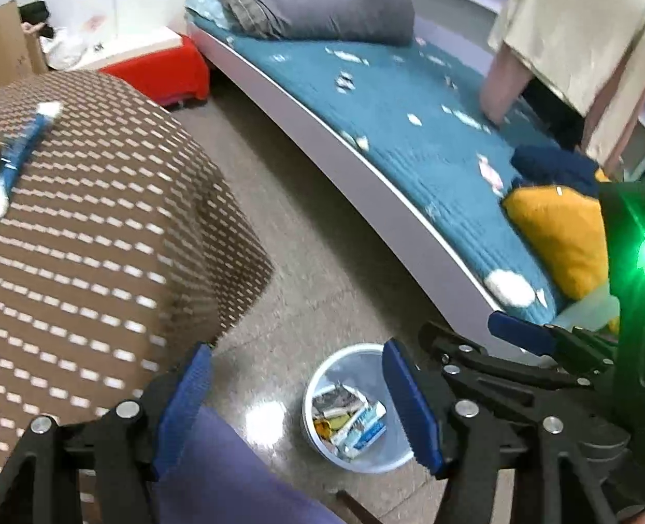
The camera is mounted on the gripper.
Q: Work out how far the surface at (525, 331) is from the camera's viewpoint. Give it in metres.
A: The surface at (525, 331) appears at a camera distance of 0.176 m.
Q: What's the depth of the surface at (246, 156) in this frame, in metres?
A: From the viewpoint of this photo, the surface at (246, 156) is 1.209 m away.
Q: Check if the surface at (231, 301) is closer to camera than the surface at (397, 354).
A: No
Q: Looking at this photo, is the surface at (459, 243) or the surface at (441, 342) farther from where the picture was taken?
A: Ranking the surface at (459, 243) and the surface at (441, 342) by depth, the farther comes out as the surface at (459, 243).
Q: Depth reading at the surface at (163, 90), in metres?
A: From the lens, the surface at (163, 90) is about 1.163 m away.
